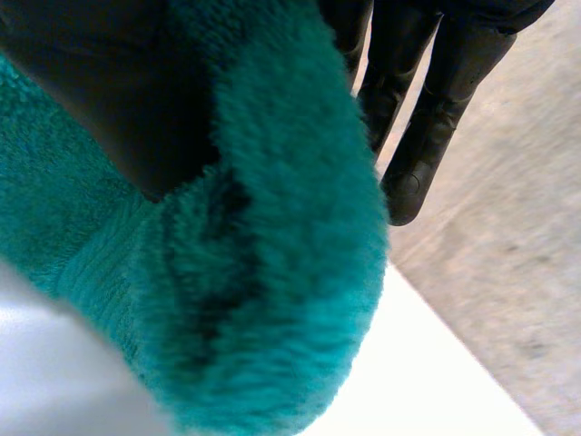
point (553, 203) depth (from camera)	0.504 metres
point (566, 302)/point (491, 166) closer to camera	point (566, 302)
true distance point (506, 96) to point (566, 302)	0.318 metres
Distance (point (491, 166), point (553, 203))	0.099 metres
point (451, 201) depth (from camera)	0.587 metres
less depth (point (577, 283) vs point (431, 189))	point (577, 283)
